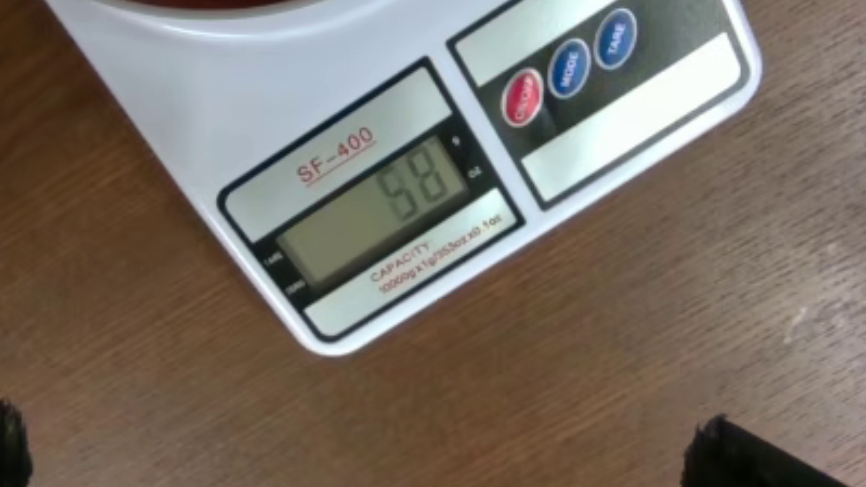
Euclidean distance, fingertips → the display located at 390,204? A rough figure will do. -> 11 centimeters
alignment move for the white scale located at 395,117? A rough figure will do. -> 1 centimeter to the right, 1 centimeter up
